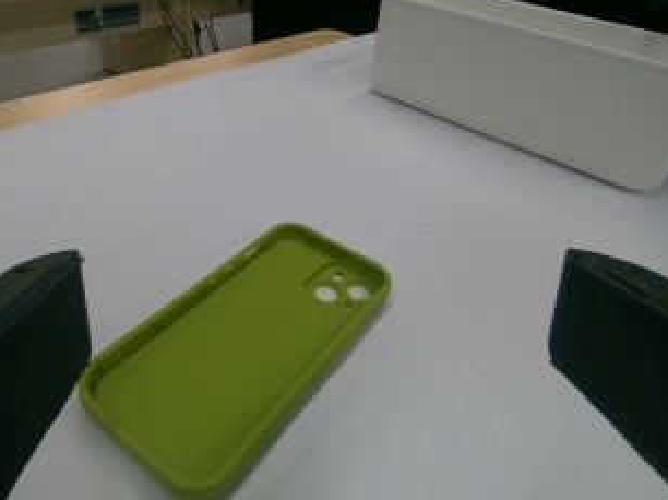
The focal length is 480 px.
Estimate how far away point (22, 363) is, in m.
0.07
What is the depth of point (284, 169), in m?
0.35
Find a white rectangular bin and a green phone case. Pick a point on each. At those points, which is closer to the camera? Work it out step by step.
White rectangular bin: pixel (601, 92), depth ≈ 34.5 cm
Green phone case: pixel (195, 387), depth ≈ 20.2 cm
Compare the depths: 20.2 < 34.5
Closer: green phone case
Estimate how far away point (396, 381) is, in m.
0.21
